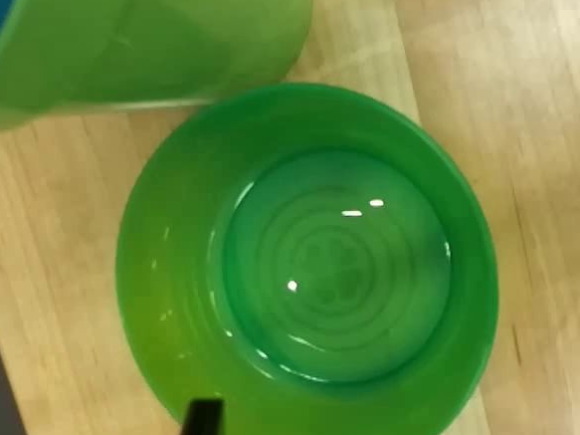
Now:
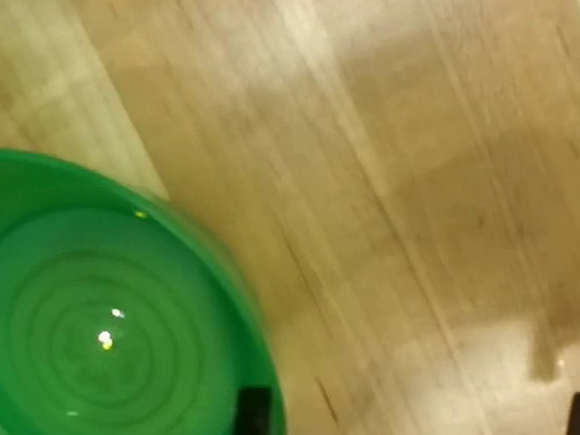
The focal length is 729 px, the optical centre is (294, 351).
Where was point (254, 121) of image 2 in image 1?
[513, 106]
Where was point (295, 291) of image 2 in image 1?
[512, 248]
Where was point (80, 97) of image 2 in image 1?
[377, 65]
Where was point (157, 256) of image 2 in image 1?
[406, 200]
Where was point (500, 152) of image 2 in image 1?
out of view
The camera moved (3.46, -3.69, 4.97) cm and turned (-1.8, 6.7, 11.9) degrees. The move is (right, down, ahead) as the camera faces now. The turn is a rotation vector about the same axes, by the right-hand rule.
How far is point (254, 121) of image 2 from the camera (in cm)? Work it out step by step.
Match in image 1: (513, 106)
Lens distortion: small
With the camera's turn undone = (513, 106) rotated by (1.8, -6.7, -11.9) degrees = (369, 56)
Shift in x = 369 - 254 = 115 px
Pixels from centre = 369 - 294 = 75 px
Depth = (focal length * move right - pixels from centre * move ahead) / shift = (729 * 3.46 - 75 * 4.97) / 115 = (2522.34 - 372.75) / 115 = 2149.59 / 115 = 18.7 cm
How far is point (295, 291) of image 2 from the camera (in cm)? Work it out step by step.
Match in image 1: (512, 248)
Lens distortion: small
With the camera's turn undone = (512, 248) rotated by (1.8, -6.7, -11.9) degrees = (396, 194)
Shift in x = 396 - 295 = 101 px
Pixels from centre = 396 - 294 = 102 px
Depth = (focal length * move right - pixels from centre * move ahead) / shift = (729 * 3.46 - 102 * 4.97) / 101 = (2522.34 - 506.94) / 101 = 2015.4 / 101 = 20.0 cm
